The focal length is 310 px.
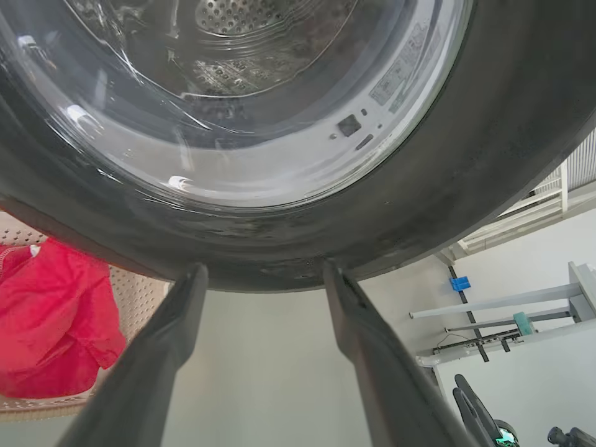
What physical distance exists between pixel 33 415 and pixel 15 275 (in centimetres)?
14.3

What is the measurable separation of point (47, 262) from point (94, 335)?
0.11 metres

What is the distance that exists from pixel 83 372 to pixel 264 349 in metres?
0.41

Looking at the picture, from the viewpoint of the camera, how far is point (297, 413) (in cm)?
71.0

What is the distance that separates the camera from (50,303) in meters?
0.29

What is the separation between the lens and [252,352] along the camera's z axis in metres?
0.68

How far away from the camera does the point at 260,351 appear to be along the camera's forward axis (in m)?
0.70

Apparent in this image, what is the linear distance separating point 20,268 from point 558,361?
1571 mm

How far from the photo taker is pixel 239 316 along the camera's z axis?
0.69 meters

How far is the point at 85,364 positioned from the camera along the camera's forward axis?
14.73 inches

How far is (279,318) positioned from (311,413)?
0.763 ft

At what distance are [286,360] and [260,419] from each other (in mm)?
157

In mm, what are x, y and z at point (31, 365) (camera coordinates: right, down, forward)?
(-286, 154, 301)

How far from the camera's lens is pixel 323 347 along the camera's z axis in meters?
0.89

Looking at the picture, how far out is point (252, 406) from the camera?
2.025 feet

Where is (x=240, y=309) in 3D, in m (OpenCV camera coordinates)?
(-0.134, 0.199, 0.705)

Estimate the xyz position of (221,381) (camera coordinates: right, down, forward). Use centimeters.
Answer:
(-14.8, 30.6, 58.7)

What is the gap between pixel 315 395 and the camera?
0.78 m
